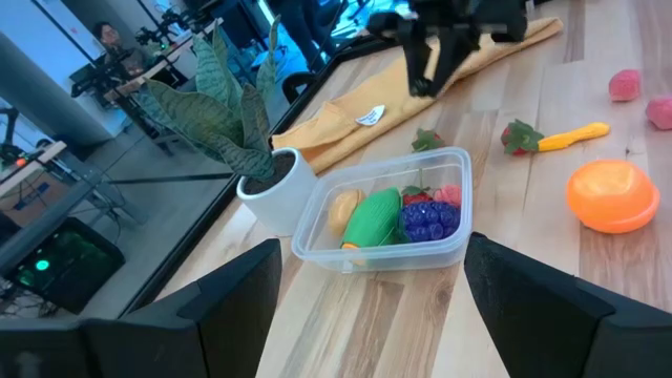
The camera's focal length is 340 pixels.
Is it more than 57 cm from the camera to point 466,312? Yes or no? no
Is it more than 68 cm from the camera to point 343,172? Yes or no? no
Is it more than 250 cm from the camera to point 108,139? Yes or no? yes
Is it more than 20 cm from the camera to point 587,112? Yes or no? yes
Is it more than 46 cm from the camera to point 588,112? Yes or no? no
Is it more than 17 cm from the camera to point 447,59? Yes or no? yes
